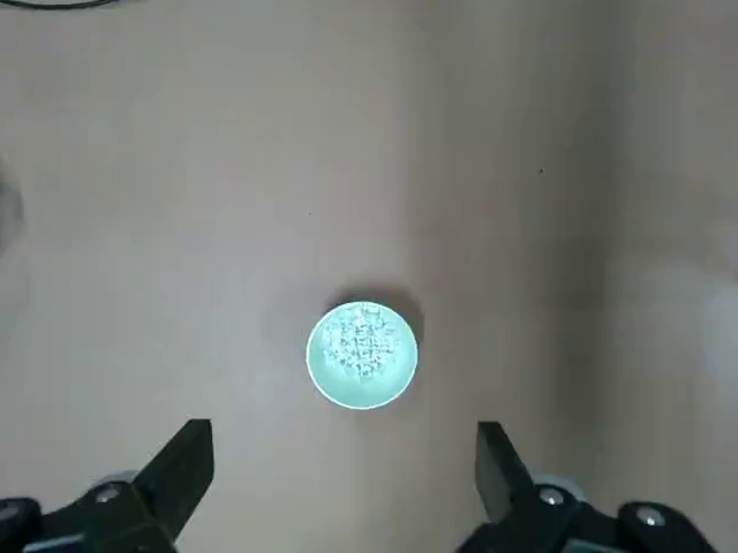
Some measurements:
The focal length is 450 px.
### The pale green bowl less wide than 0.08 meters? Yes or no?
No

